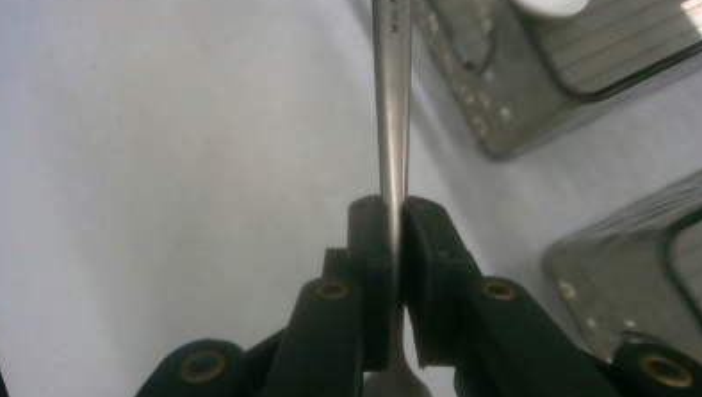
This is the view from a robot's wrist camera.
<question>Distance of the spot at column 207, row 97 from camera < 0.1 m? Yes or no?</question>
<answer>No.</answer>
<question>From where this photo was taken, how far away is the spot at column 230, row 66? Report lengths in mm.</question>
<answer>About 198 mm.</answer>
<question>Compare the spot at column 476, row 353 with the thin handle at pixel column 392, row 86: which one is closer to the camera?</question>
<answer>The spot at column 476, row 353.</answer>
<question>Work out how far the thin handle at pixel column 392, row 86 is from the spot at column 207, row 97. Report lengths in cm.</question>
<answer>About 13.7 cm.</answer>
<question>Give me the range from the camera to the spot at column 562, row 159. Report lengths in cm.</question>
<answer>About 18.6 cm.</answer>
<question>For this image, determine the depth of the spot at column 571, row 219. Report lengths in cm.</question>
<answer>About 18.1 cm.</answer>
